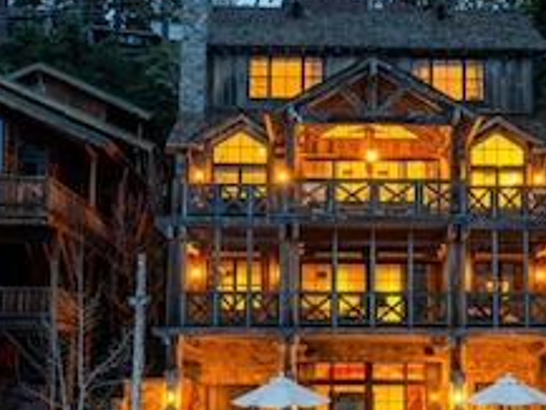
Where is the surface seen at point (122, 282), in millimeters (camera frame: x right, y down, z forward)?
(-4258, 2244, 29885)

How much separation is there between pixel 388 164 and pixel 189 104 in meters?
5.61

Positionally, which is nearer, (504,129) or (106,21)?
(504,129)

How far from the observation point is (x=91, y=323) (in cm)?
2683

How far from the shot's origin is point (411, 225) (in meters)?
24.8

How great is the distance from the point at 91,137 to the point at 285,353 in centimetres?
793

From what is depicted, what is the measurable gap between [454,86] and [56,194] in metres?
11.1

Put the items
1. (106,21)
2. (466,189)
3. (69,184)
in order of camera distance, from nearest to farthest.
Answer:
1. (466,189)
2. (69,184)
3. (106,21)

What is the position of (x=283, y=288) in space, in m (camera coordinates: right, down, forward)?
(0.26, 1.98, 24.58)

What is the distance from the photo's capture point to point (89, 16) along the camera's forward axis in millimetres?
50412

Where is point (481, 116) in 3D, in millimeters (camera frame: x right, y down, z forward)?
(5361, -2253, 26172)

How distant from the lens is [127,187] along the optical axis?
32403mm

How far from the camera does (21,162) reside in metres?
28.7

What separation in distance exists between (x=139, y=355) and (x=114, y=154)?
9.34 m

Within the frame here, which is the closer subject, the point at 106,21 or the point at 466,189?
the point at 466,189

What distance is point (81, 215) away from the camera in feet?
91.4

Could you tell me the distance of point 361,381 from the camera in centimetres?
2667

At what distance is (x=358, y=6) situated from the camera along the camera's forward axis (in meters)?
33.3

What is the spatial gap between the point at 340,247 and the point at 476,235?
12.2 feet

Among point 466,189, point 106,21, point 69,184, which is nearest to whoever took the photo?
point 466,189

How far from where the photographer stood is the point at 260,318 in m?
24.7

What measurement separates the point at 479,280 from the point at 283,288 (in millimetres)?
5810
